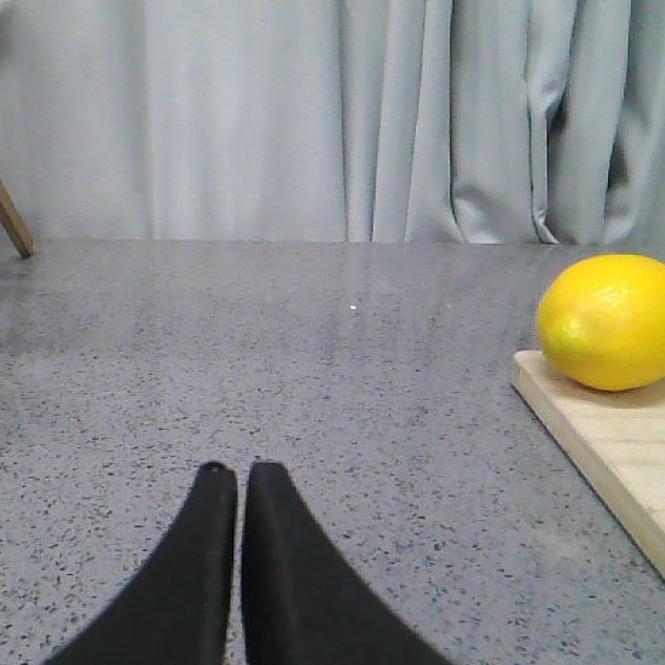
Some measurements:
> Does the lemon lie within pixel columns width / 2 to width?
A) yes
B) no
A
> After giving the photo a quarter turn to the right, is the gripper below or above the lemon?
A) below
B) above
B
> After a vertical flip of this frame, where would the board near column 630, row 440 appear: left or right?
A) left
B) right
B
> If a pan meant to centre the board near column 630, row 440 went the right way but far too far, which edge of the view would the board near column 630, row 440 drift toward, right or left?
A) right
B) left
B
